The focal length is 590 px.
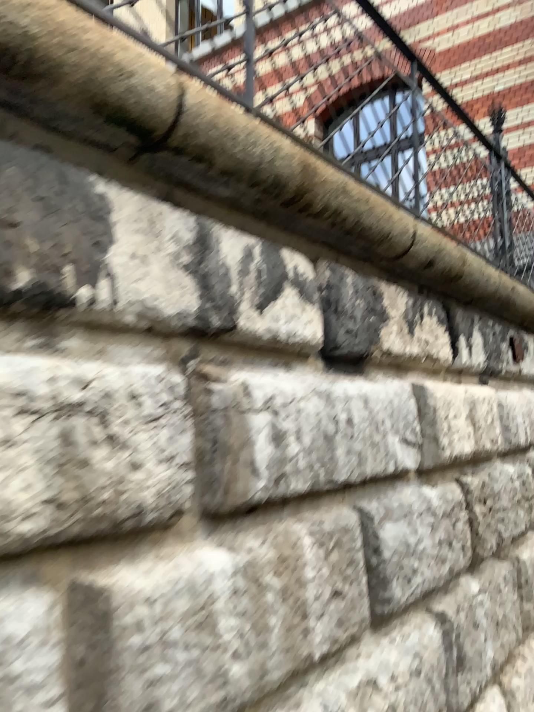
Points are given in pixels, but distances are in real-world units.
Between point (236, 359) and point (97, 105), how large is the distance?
74 centimetres

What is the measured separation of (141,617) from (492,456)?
2.26 metres

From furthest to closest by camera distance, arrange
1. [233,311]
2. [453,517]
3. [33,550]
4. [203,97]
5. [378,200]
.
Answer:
[453,517] → [378,200] → [233,311] → [203,97] → [33,550]

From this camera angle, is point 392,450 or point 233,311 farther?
point 392,450

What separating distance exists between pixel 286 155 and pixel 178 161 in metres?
0.35

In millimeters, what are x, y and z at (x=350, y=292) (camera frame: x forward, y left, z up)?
(2115, -303, 201)

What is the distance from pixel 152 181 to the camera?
59.0 inches

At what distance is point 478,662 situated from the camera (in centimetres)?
252

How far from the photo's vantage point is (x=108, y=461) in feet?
3.71

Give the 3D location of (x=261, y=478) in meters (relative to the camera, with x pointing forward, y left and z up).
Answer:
(1.52, 0.01, -0.34)

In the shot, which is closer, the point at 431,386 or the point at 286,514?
the point at 286,514

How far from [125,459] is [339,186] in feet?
3.75

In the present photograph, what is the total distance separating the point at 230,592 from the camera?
1.35m

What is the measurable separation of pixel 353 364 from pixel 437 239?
884 millimetres

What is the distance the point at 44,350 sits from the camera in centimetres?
115

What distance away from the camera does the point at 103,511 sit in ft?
3.66

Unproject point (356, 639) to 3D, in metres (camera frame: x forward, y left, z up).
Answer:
(1.80, -0.27, -0.89)

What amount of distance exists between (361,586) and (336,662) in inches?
8.7

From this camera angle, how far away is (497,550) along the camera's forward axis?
286 cm

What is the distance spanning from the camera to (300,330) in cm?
180

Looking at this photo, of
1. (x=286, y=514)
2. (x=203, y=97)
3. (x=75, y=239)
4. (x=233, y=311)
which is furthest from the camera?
(x=286, y=514)

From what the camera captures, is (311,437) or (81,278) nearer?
(81,278)

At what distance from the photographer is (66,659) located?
41.5 inches
